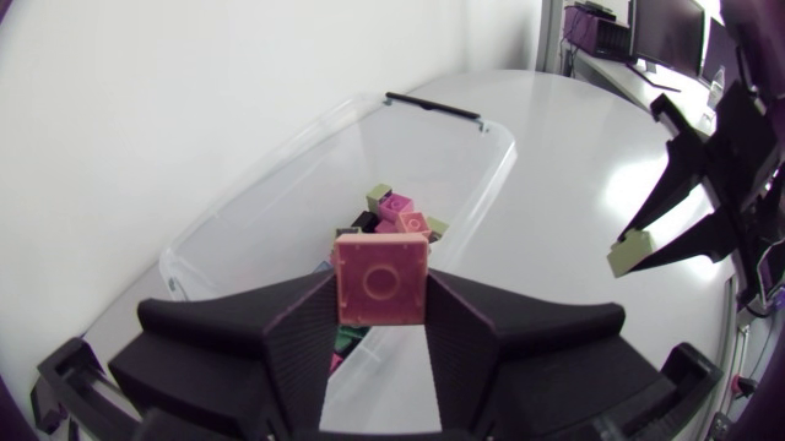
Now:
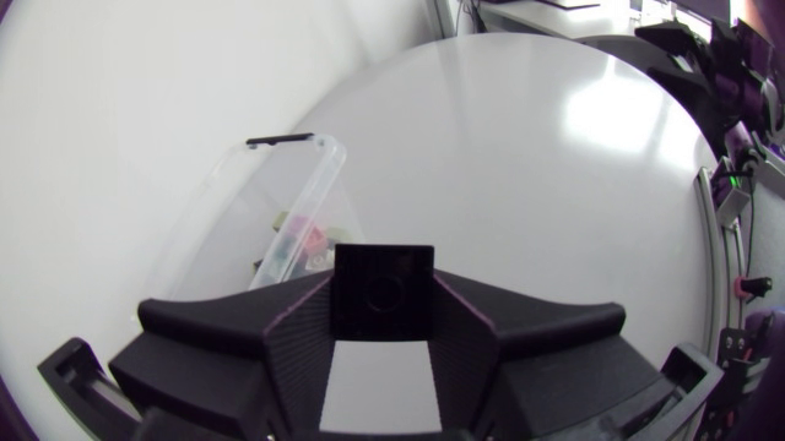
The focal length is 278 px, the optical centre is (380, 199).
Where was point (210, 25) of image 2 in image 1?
out of view
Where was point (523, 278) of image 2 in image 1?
hidden
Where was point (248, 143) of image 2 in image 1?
[386, 97]
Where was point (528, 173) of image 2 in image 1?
[611, 225]
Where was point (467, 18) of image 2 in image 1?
[560, 60]
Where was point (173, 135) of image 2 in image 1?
[267, 61]
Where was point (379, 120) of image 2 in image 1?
hidden
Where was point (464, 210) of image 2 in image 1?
[556, 241]
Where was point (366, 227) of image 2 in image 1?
[461, 228]
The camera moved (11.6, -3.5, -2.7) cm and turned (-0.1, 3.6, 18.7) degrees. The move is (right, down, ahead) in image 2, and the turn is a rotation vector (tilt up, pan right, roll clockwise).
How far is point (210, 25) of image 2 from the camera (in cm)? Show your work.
In image 1: out of view, so can't triangulate
Depth by eye ~ 40.7 cm
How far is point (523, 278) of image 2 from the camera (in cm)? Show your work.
In image 1: hidden, so can't triangulate
Depth by eye ~ 28.8 cm
